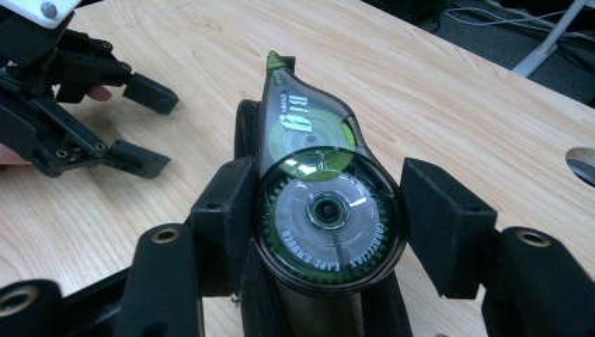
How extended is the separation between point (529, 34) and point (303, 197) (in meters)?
2.14

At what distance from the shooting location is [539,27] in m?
1.63

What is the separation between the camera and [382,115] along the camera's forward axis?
0.29 meters

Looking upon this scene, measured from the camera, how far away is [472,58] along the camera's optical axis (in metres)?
0.36

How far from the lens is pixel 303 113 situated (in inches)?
4.26

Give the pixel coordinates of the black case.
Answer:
(316, 309)

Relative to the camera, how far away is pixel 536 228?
22.4 cm

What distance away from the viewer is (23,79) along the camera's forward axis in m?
0.17

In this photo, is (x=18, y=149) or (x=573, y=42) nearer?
(x=18, y=149)

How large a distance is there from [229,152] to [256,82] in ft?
0.32

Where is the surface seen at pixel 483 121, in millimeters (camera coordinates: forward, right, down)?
(293, 180, -45)

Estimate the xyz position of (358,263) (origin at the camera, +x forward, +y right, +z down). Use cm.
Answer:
(8.5, 1.7, 2.6)

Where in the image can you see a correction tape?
[319, 204]

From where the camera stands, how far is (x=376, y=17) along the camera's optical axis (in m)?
0.41

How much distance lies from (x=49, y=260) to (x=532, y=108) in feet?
1.42

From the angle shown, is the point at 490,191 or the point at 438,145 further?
the point at 438,145

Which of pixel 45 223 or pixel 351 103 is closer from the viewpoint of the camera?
pixel 45 223

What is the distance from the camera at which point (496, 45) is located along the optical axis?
158.2cm

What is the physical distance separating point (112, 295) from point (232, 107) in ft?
0.79
